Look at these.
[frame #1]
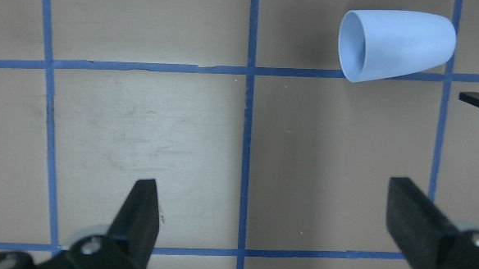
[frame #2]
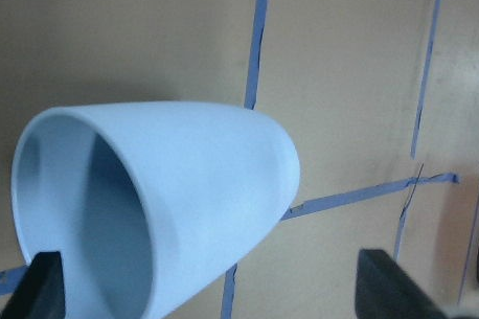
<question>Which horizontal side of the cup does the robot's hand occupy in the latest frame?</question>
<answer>right</answer>
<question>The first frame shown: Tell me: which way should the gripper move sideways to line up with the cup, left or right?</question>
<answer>right</answer>
